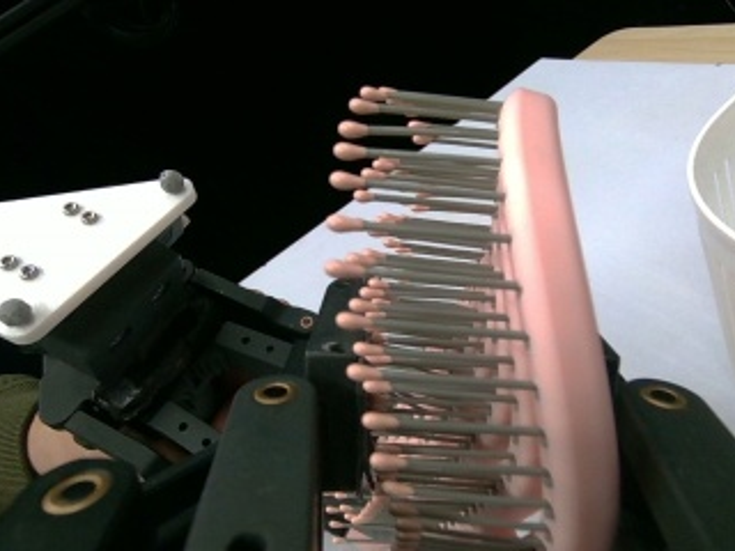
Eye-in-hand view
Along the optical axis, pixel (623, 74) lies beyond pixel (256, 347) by 23.9cm.
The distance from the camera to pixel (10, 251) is 13.5cm.
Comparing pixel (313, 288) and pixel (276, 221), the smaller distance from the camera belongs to pixel (313, 288).
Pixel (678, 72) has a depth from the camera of 38.2cm.
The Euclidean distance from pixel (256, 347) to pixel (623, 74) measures 40.8cm.
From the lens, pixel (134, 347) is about 16.7cm away.
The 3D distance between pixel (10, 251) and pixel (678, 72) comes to 44.9cm.
